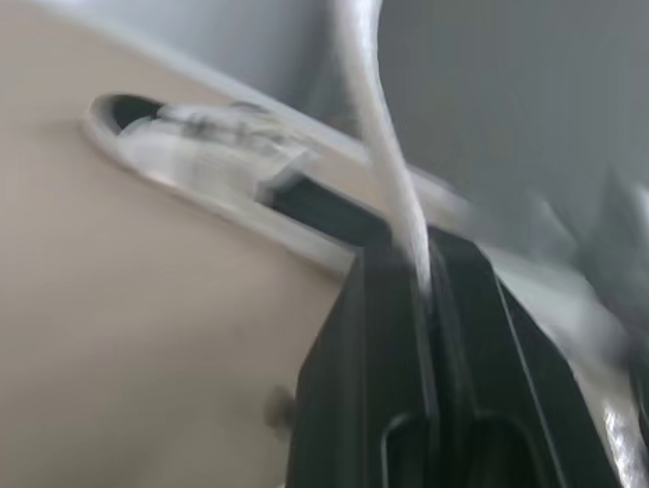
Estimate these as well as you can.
i need the depth for point (479, 299)
(in centimetres) Leave out the unit.
6.7
How far does the camera sit from point (358, 279) (centimetres)? Leave out the unit.
7.1
Give me the range from the camera to point (249, 204). (in centimetres) Leave out the unit.
38.0
Tell me the distance from the camera to point (137, 130). (in centimetres) Leave out the unit.
40.1
